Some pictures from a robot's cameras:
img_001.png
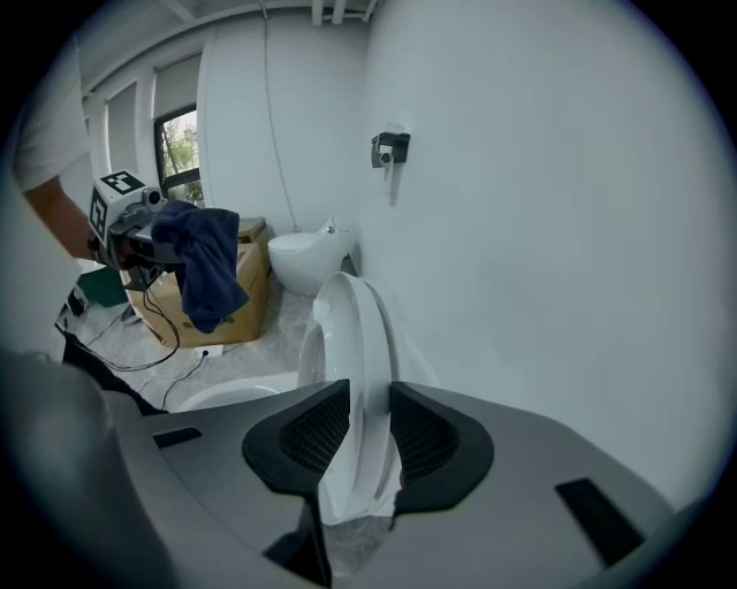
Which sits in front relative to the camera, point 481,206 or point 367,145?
Point 481,206
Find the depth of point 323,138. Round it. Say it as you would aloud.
One hundred eighteen centimetres
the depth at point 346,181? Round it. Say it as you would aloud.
One hundred forty-four centimetres
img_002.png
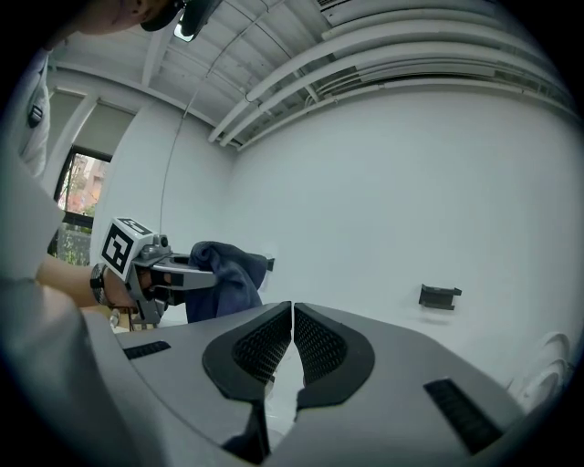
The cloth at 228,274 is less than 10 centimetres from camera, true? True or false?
False
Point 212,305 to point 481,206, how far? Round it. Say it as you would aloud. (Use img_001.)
Forty-six centimetres
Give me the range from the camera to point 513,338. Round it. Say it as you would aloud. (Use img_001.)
Twenty-six centimetres
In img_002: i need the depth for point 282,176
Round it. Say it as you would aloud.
One hundred seventeen centimetres
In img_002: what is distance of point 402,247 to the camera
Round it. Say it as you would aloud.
Fifty-seven centimetres
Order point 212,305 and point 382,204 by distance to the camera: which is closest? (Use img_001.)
Point 212,305
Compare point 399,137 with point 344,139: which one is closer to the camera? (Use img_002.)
Point 399,137
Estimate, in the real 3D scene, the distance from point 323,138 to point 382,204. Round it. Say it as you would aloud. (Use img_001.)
One hundred eight centimetres
